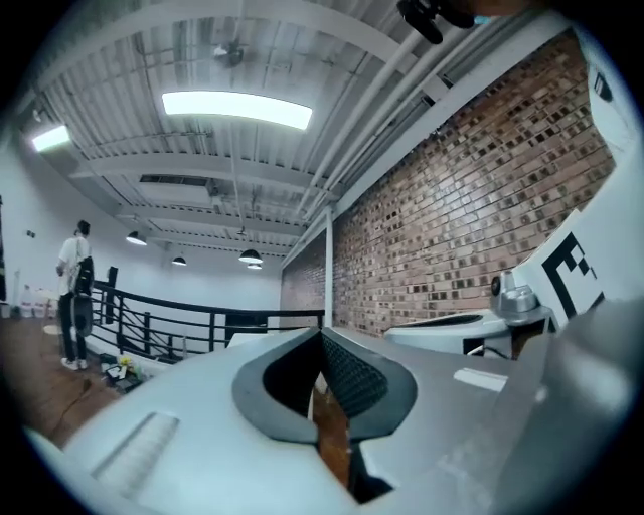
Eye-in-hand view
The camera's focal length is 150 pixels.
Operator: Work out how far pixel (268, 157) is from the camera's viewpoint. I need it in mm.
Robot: 1900 millimetres.
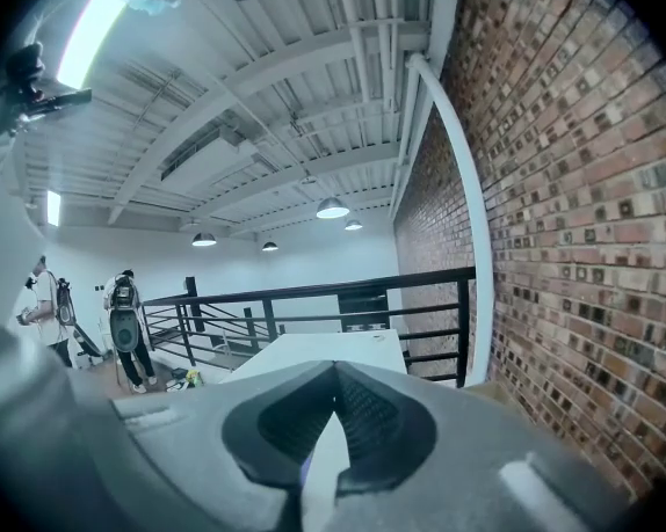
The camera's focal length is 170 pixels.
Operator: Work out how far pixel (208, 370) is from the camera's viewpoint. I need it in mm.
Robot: 1614 millimetres.
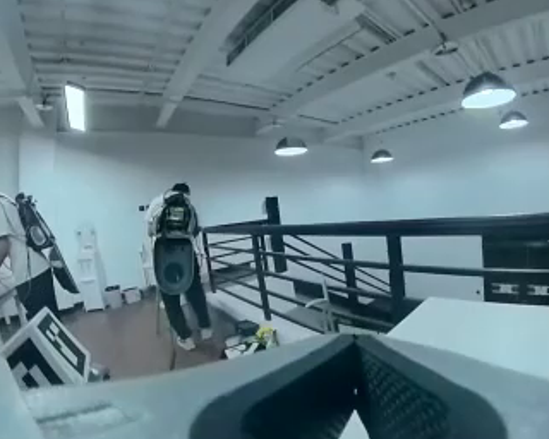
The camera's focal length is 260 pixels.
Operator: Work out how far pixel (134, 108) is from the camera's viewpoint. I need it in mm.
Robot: 4138 millimetres.
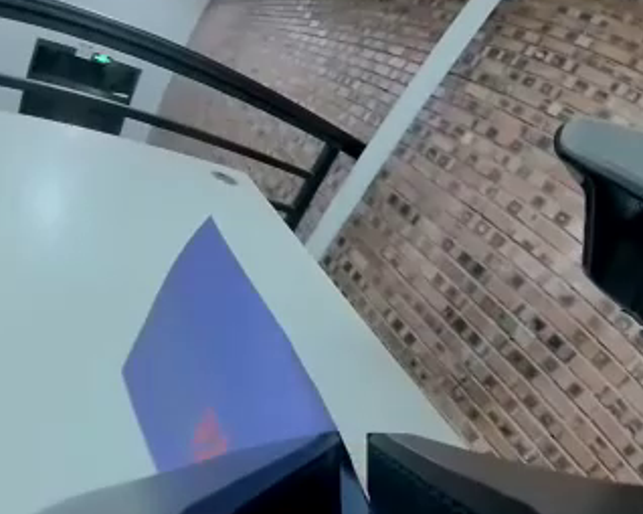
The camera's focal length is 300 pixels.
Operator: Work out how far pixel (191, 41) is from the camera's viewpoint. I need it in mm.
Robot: 4712 millimetres.
